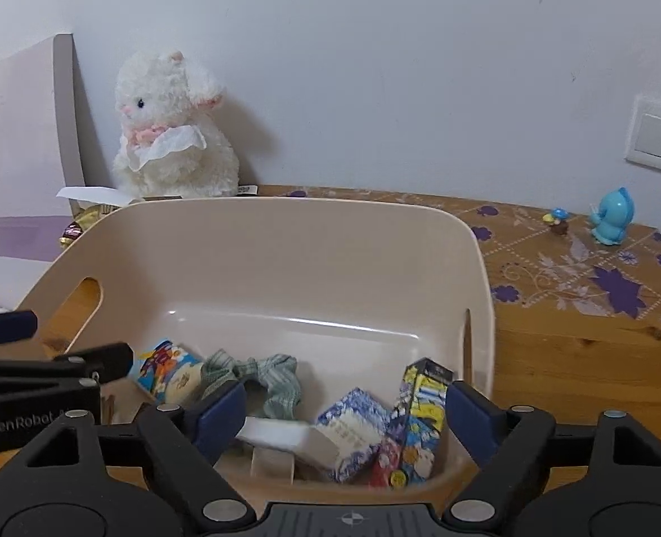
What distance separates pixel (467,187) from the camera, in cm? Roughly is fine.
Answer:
approximately 52 centimetres
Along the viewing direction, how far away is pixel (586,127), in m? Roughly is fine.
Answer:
approximately 0.42 metres
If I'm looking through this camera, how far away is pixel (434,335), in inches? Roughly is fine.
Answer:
approximately 13 inches
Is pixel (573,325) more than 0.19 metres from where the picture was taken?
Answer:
yes
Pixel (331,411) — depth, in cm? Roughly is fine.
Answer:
approximately 27 centimetres
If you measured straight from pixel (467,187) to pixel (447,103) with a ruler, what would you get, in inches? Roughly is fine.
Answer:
approximately 5 inches
